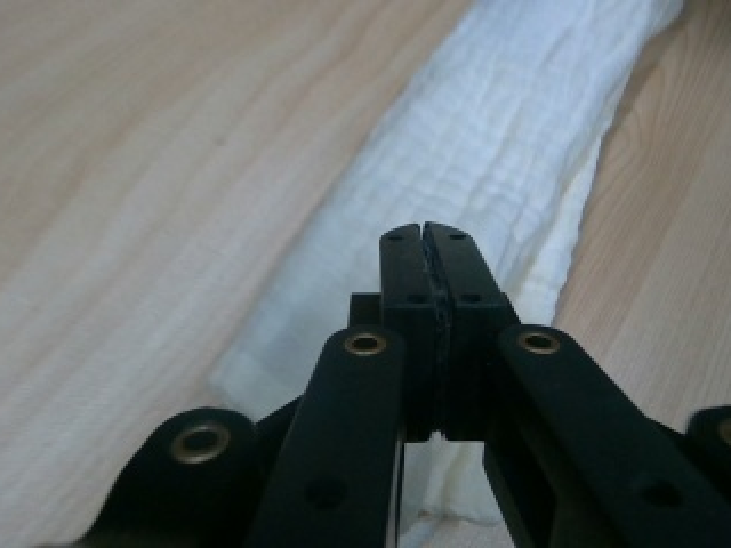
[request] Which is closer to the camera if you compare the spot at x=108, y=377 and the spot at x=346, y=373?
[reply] The spot at x=346, y=373.
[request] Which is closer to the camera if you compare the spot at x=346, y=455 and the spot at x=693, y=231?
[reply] The spot at x=346, y=455.
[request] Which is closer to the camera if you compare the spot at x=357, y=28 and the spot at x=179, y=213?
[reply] The spot at x=179, y=213.
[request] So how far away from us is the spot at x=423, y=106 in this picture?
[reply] Approx. 189 millimetres.
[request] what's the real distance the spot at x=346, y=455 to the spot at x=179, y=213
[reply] Approx. 133 millimetres.
